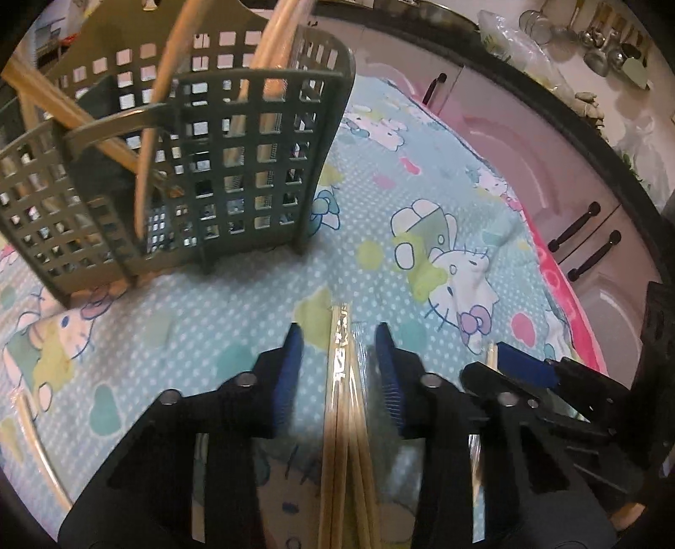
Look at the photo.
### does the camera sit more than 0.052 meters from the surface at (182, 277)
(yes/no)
yes

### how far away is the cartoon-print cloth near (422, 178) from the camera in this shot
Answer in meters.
0.248

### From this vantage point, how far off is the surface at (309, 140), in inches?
3.9

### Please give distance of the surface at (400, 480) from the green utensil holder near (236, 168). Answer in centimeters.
16.7

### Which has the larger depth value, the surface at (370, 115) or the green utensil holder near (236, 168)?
surface at (370, 115)

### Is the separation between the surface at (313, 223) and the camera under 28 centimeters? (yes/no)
yes

